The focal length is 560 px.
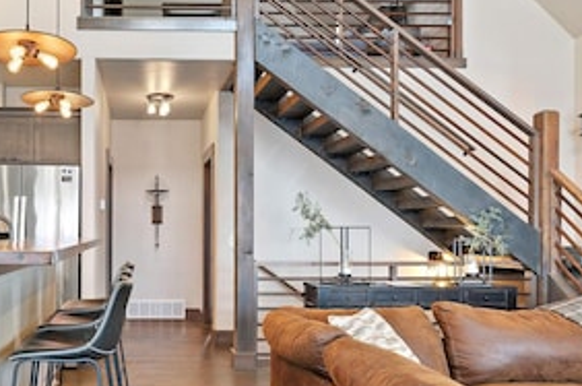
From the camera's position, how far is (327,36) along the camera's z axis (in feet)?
18.2

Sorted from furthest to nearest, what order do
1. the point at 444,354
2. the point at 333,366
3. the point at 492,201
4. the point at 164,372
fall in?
the point at 492,201 > the point at 164,372 > the point at 444,354 > the point at 333,366

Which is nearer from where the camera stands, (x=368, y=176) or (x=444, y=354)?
(x=444, y=354)

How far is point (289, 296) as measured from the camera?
608 cm

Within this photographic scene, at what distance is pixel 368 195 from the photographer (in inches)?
249

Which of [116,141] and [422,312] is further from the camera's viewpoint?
[116,141]

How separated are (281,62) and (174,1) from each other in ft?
13.7

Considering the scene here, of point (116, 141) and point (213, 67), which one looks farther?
point (116, 141)

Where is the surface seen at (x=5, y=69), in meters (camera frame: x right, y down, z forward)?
(-2.76, -1.21, 5.01)

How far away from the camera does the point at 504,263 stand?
5773 mm

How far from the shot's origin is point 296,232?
616 centimetres

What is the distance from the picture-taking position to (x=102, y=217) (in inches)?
213

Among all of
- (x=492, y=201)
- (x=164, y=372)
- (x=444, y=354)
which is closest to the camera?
(x=444, y=354)

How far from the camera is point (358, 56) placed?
5.71 m

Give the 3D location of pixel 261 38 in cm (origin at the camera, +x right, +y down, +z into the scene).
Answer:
(-31, -132, 498)

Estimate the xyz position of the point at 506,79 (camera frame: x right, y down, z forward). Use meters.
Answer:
(2.18, -1.18, 6.86)

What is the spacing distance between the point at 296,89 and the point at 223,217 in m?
1.71

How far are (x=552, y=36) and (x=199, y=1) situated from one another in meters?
4.43

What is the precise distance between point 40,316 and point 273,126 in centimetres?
373

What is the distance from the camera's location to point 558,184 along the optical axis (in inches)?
215

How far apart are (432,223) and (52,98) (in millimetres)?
4001

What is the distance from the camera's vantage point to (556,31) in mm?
7041

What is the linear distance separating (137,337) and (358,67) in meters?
3.48
